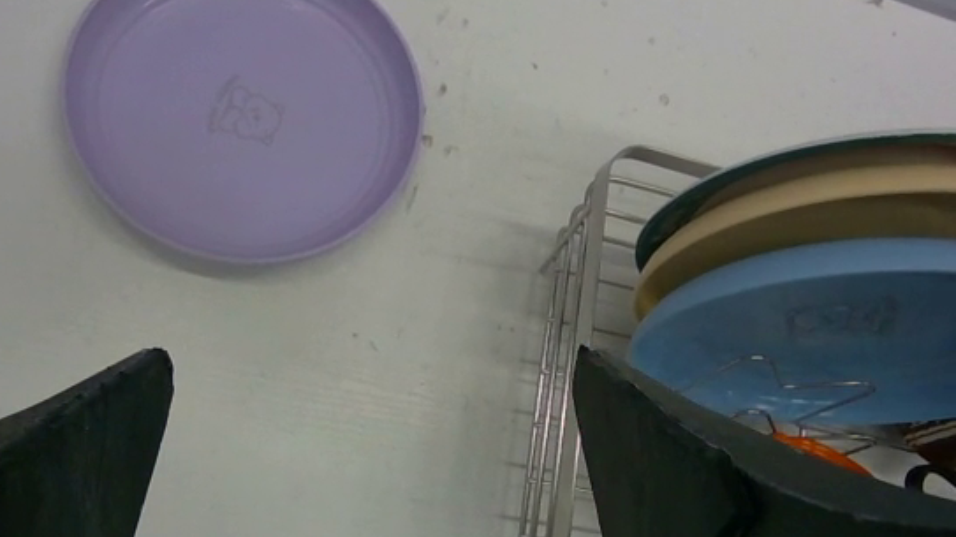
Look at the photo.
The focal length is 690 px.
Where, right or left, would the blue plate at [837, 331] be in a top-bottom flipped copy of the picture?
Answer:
right
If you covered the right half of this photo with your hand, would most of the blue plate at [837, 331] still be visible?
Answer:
no
